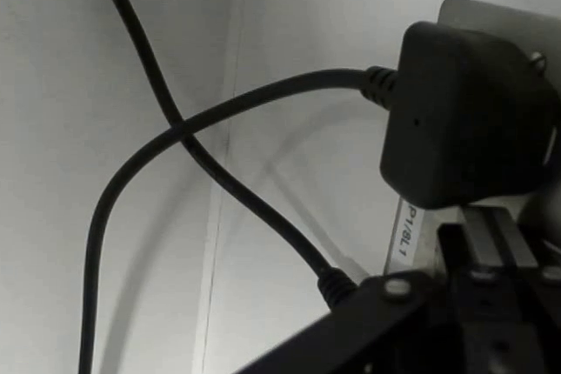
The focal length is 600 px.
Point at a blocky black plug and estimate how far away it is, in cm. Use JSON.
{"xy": [475, 112], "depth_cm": 14.9}
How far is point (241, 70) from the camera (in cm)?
31.8
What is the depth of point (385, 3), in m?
0.212
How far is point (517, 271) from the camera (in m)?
0.130
